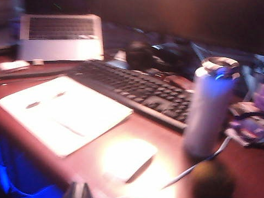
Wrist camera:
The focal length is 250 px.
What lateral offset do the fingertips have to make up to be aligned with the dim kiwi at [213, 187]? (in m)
0.183 metres to the right
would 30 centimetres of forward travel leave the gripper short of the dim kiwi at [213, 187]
No
